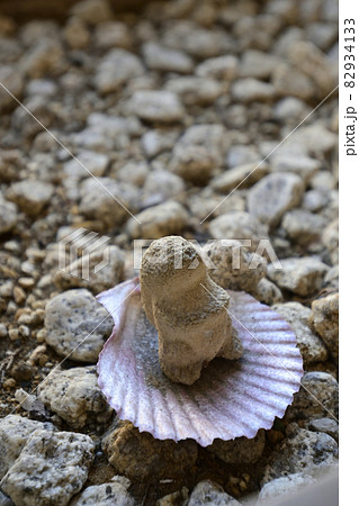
Question: Looking at the picture, what's the actual width of the pink scallop shell at (x=216, y=386) in cm?
Answer: Approximately 10.4 cm.

Question: Can the hand, opened 2 cm, get around the small stone figurine? Return a boolean.
Answer: False

Question: In person, which is bigger, the large rough rock at (x=147, y=454) or the small stone figurine?
Answer: The small stone figurine.

Question: Compute the depth of the small stone figurine in camera coordinates. Report lengths in cm.
Answer: Approximately 44.4 cm.

Question: please estimate depth for the white gravel stone at (x=302, y=454)
Report lengths in cm.
Answer: Approximately 43.9 cm.

